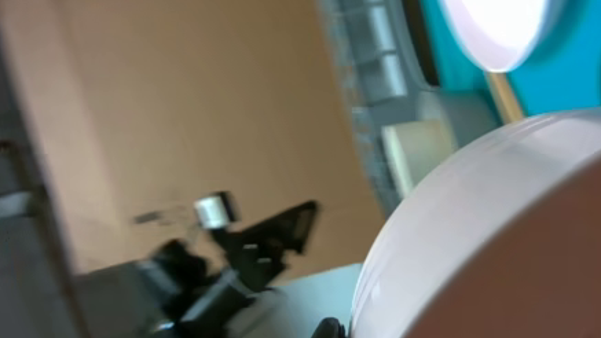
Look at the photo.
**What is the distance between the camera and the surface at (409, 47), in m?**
0.476 m.

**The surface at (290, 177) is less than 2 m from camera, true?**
Yes.

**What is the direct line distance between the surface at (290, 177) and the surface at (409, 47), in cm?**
64.1 cm.

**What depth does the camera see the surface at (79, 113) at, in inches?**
44.6 in.

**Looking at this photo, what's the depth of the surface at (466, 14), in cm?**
32.9 cm.

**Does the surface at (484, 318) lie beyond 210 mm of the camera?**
No.

